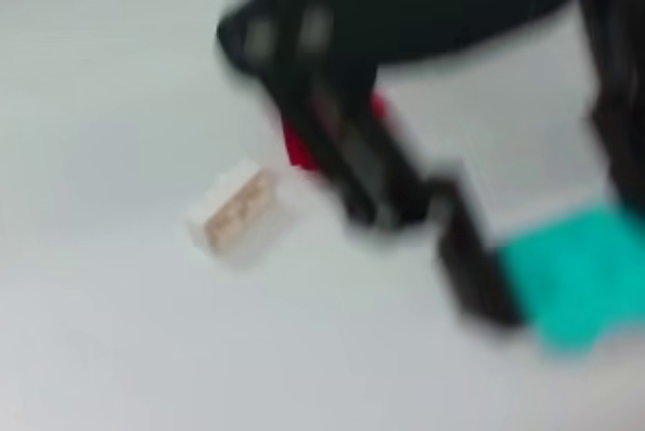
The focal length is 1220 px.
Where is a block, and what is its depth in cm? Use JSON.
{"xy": [237, 197], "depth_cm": 40.0}
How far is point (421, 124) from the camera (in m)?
0.421
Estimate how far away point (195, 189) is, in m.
0.427
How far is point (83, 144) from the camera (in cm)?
46.1
